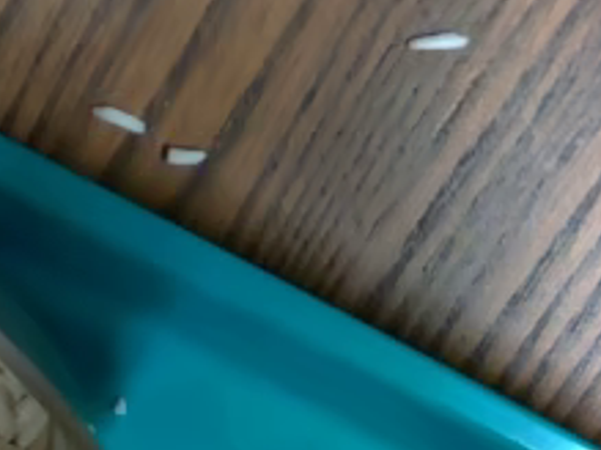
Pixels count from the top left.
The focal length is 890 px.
Would pixel (166, 207) be more than 8.1 inches from the camera in this shot?
no
distance pixel (308, 300) and pixel (347, 130)
Spell it out.
one inch
what is distance between pixel (75, 305) and pixel (388, 15)
Spell it out.
two inches
pixel (9, 64) further than 9 inches from cam
no
camera to pixel (388, 15) distance pls
Spell it out.
five inches
